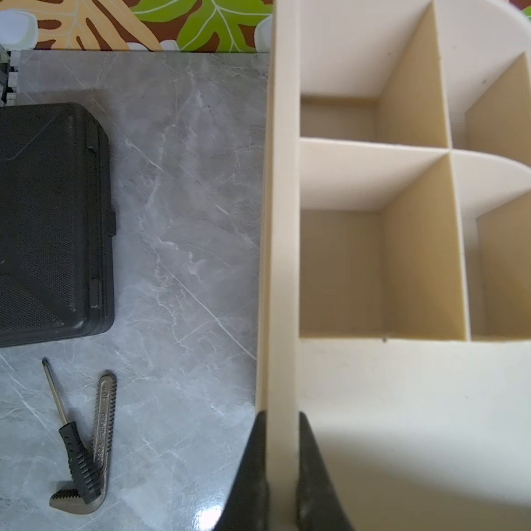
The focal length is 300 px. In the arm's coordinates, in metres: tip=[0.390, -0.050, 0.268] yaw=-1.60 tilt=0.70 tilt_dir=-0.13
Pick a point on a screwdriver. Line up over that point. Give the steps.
Screwdriver: pixel (81, 463)
Spot straight below the gripper: (260, 362)
Error right in the picture ≈ -0.178 m
Error up in the picture ≈ -0.086 m
Picture right, in the arm's axes = (cos(yaw), sin(yaw)) = (cos(-1.60), sin(-1.60)) = (-0.029, -1.000)
Picture up, in the arm's axes = (-sin(yaw), cos(yaw)) = (1.000, -0.029)
Move = error right × picture right + error up × picture up = -0.178 × (-0.029, -1.000) + (-0.086) × (1.000, -0.029) = (-0.081, 0.180) m
New position = tip + move = (0.390, -0.050) + (-0.081, 0.180) = (0.309, 0.130) m
Distance to move = √((-0.081)² + 0.180²) = 0.197 m
Already lined up (within 0.02 m)? 0.197 ≥ 0.02, so no
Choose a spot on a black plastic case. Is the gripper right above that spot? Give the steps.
Black plastic case: pixel (4, 174)
Spot straight below the gripper: (260, 362)
Error right in the picture ≈ -0.258 m
Error up in the picture ≈ 0.178 m
Picture right, in the arm's axes = (cos(yaw), sin(yaw)) = (cos(-1.60), sin(-1.60)) = (-0.029, -1.000)
Picture up, in the arm's axes = (-sin(yaw), cos(yaw)) = (1.000, -0.029)
Move = error right × picture right + error up × picture up = -0.258 × (-0.029, -1.000) + 0.178 × (1.000, -0.029) = (0.185, 0.253) m
New position = tip + move = (0.390, -0.050) + (0.185, 0.253) = (0.575, 0.203) m
Distance to move = √(0.185² + 0.253²) = 0.313 m
Lined up (within 0.02 m)? 0.313 ≥ 0.02, so no
